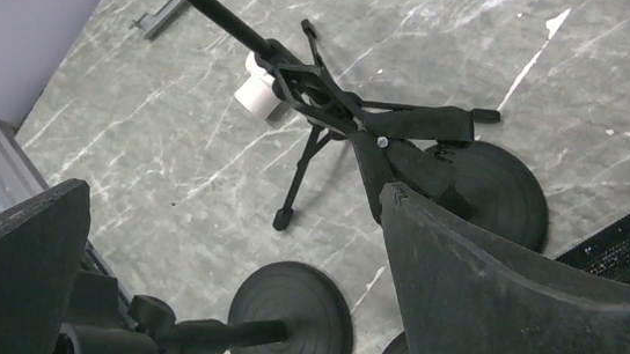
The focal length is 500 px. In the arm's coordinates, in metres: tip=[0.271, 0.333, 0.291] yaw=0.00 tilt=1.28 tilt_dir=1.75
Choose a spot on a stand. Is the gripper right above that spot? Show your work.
Stand: pixel (210, 5)
Spot straight below the gripper: (441, 268)
Offset right in the image ≈ -0.048 m
Offset up in the image ≈ 0.111 m
Image right, in the arm's axes = (cos(yaw), sin(yaw)) = (cos(0.00), sin(0.00)) = (1.000, 0.000)
Image up, in the arm's axes = (-sin(yaw), cos(yaw)) = (0.000, 1.000)
Move = offset right * image right + offset up * image up = -0.048 * (1.000, 0.000) + 0.111 * (0.000, 1.000) = (-0.048, 0.111) m
New position = tip + move = (0.271, 0.333) + (-0.048, 0.111) = (0.223, 0.444) m
Distance to move = sqrt((-0.048)^2 + 0.111^2) = 0.121 m
Lined up (within 0.02 m)? 0.121 >= 0.02, so no
